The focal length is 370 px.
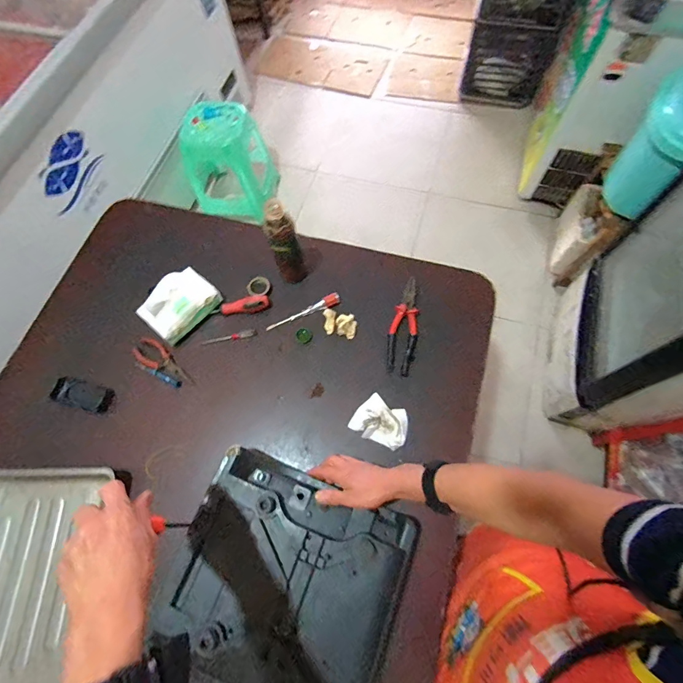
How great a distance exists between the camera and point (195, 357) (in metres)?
0.771

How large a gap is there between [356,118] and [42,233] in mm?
1508

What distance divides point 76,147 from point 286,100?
116.1cm

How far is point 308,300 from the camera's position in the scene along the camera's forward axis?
0.835 metres

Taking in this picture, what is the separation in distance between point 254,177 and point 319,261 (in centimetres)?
107.1

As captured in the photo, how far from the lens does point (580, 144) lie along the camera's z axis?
1.416m

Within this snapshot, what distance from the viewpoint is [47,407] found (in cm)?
78.5

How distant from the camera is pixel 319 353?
2.565 feet

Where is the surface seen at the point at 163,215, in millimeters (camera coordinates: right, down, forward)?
(-455, -320, 947)

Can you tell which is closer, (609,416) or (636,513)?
(636,513)

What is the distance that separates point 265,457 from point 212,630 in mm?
247

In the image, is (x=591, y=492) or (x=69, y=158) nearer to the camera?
(x=591, y=492)

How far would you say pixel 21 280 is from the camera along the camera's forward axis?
1.164m

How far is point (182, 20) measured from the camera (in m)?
1.539

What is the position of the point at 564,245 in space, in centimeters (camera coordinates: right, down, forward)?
(89.4, -38.5, 148.7)

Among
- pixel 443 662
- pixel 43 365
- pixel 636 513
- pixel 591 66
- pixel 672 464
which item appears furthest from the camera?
pixel 591 66

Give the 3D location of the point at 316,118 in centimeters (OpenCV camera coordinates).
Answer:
(-13.6, -119.0, 198.5)

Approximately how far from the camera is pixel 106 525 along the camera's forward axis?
37.2 cm

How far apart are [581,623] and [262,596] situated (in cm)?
41.7

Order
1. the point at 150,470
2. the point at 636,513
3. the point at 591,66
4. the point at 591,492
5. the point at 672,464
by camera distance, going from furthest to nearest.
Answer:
the point at 591,66 > the point at 672,464 > the point at 150,470 > the point at 591,492 > the point at 636,513

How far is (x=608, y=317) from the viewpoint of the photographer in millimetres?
1278

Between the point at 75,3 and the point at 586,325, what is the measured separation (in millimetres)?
2349

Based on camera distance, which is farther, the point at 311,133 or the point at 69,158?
the point at 311,133
